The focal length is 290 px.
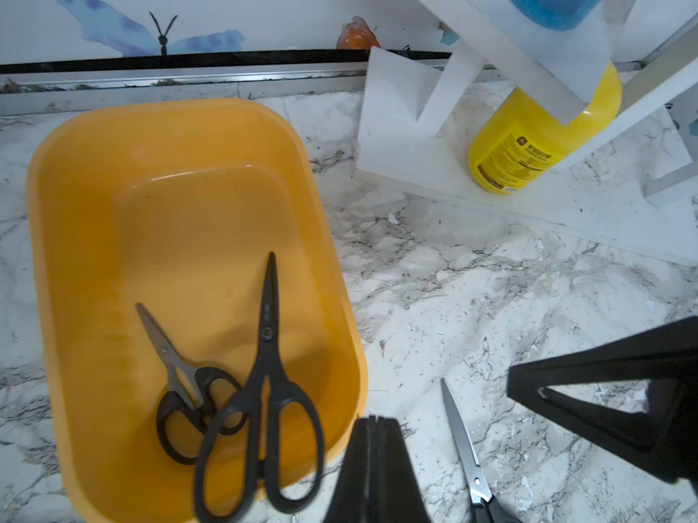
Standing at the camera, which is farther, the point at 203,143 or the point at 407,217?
the point at 407,217

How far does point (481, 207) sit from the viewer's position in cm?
31.2

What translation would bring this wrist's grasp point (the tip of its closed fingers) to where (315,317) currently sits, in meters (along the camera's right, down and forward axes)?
(-0.036, -0.005, 0.166)

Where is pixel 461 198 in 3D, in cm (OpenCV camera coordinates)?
(12.0, -6.2, 30.3)

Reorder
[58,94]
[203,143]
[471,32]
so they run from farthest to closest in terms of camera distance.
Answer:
[58,94] → [203,143] → [471,32]

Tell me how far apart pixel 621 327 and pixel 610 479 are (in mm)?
154

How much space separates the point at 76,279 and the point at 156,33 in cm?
22.2

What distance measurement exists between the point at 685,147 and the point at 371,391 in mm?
640

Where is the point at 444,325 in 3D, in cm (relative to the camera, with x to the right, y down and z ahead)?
(9.6, 6.0, 28.4)

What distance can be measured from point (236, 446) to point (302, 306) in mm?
108

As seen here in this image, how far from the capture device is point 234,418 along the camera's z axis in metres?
0.229

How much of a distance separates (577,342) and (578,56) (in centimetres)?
27.4

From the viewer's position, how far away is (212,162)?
274mm

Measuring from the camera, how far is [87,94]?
0.291 metres

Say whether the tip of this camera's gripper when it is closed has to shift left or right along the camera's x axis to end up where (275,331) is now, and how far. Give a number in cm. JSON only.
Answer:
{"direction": "left", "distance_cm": 6.6}

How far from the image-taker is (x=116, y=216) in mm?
253

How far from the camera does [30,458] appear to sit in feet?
0.686

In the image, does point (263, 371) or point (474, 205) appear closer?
point (263, 371)

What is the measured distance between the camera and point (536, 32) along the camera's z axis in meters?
0.156

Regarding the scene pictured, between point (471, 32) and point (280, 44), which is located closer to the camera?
point (471, 32)

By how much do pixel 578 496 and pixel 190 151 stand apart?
463 millimetres

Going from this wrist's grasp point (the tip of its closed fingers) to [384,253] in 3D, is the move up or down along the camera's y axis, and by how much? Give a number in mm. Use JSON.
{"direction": "up", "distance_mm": 58}

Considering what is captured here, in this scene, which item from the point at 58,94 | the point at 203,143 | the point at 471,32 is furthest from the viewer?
the point at 58,94

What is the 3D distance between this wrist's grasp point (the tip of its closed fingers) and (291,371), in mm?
165

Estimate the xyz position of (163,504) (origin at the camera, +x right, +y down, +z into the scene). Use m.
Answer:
(-0.113, 0.140, 0.187)

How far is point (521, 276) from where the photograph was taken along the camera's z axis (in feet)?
1.033

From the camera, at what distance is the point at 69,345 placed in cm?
18.9
